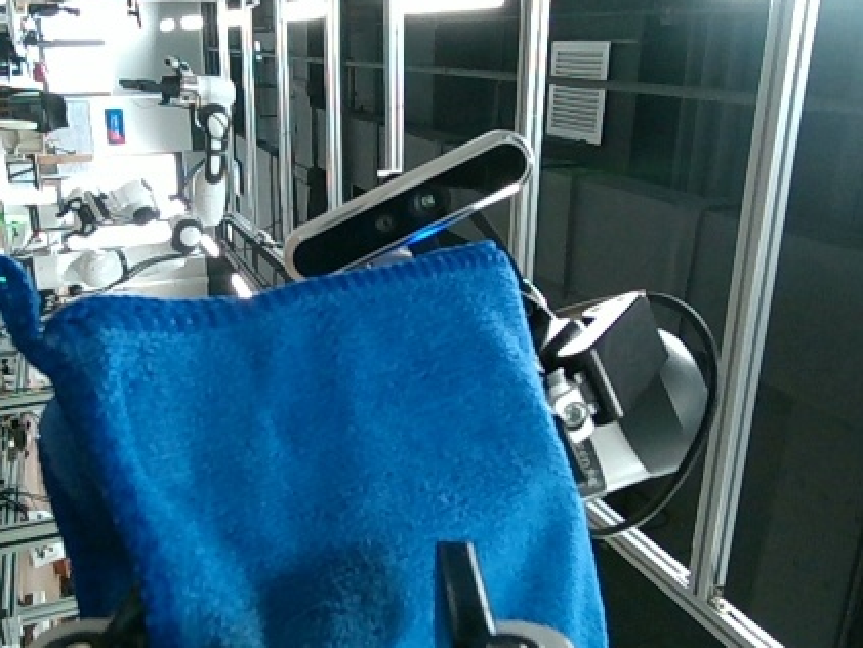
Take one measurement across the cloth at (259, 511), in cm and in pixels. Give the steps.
Real size ≈ 12.1 cm
Edge pixels: (73, 564), (552, 428)
Size in the image = sqrt((552 - 73)^2 + (564 - 428)^2) = 498 px
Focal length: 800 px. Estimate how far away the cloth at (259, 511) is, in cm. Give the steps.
Depth = focal length * real size / size in the image = 800 * 12.1 / 498 = 19.4 cm
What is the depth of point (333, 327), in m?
0.197
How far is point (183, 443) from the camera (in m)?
0.172
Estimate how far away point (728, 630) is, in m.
1.045
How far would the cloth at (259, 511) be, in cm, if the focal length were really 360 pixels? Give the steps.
Depth = focal length * real size / size in the image = 360 * 12.1 / 498 = 8.7 cm
